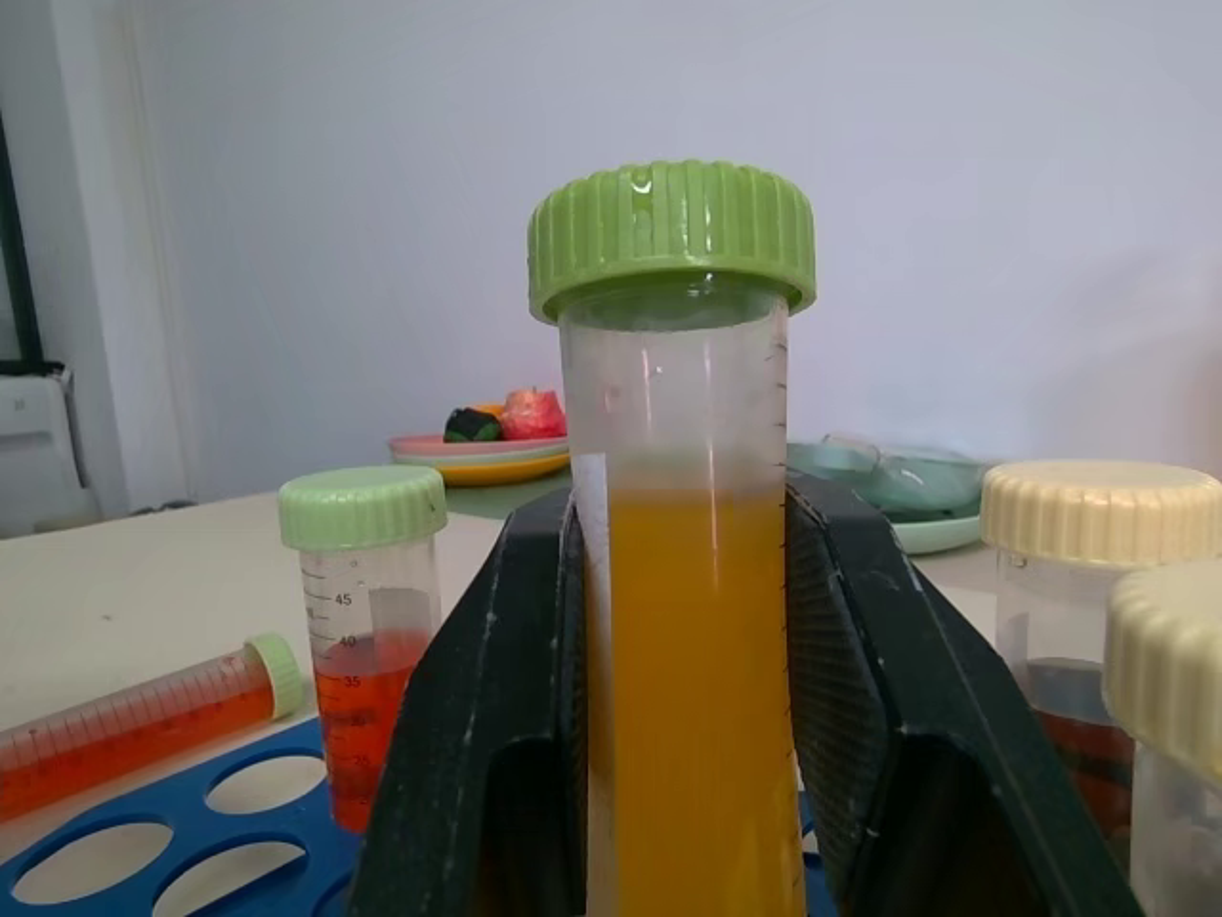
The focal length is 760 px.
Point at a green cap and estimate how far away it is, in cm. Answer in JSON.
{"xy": [659, 218], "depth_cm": 7.2}
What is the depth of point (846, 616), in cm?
6.6
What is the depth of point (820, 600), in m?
0.073
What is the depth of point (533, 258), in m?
0.082
